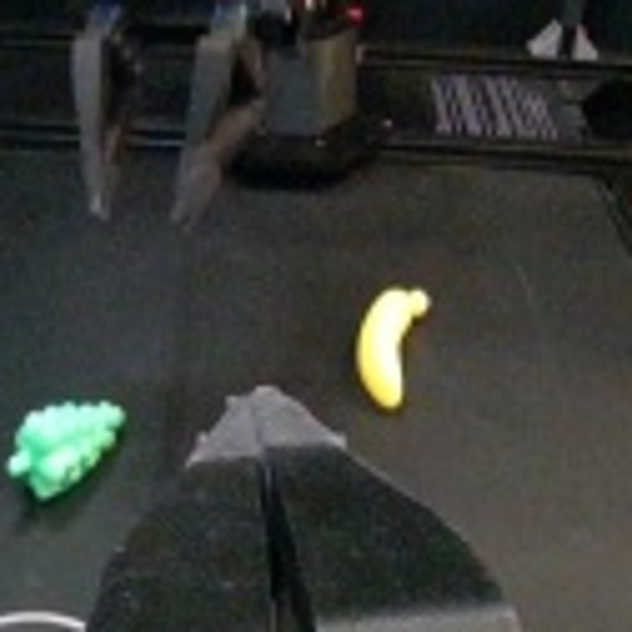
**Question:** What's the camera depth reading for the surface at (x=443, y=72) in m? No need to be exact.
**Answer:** 1.00 m

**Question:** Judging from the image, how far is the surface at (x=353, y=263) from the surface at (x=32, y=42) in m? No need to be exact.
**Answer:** 0.54 m

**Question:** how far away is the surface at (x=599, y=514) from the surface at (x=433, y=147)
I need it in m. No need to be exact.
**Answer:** 0.38 m

